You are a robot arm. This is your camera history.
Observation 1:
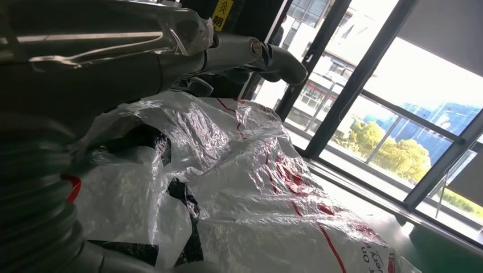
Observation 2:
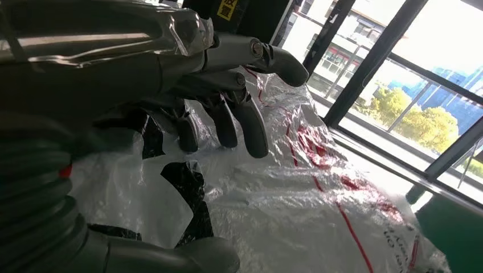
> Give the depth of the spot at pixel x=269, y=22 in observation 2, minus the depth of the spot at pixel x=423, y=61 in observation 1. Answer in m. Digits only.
-2.07
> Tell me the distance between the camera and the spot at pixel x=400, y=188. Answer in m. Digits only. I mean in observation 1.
2.69
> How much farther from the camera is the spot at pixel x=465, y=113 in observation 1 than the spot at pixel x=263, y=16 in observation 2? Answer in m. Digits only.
2.07
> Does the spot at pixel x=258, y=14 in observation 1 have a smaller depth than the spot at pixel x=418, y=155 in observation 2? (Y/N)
Y
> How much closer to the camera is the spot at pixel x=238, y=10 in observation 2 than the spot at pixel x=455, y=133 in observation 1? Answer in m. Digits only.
2.12
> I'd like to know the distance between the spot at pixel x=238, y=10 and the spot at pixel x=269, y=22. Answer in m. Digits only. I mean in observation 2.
0.05
